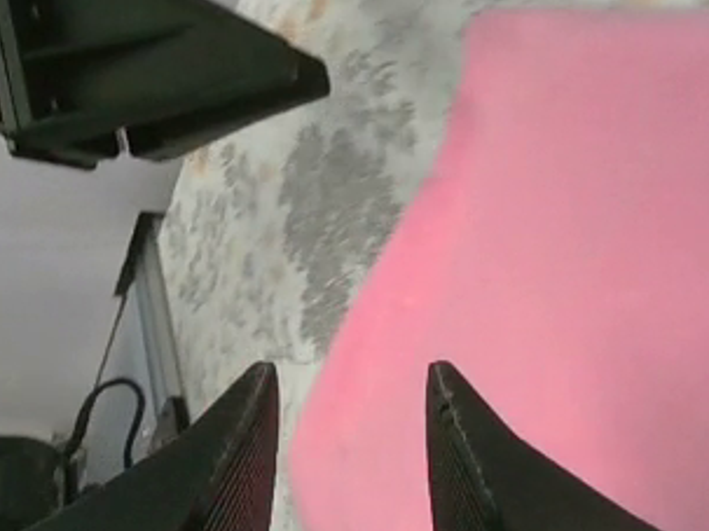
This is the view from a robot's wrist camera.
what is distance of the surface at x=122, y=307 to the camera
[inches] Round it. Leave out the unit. 33
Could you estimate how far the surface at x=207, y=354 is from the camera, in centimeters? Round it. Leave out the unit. 60
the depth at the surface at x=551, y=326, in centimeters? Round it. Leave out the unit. 28
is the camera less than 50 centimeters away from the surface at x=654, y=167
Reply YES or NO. YES.
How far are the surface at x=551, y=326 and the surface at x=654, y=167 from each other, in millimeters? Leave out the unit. 58
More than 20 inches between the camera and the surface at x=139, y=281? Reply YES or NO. YES.
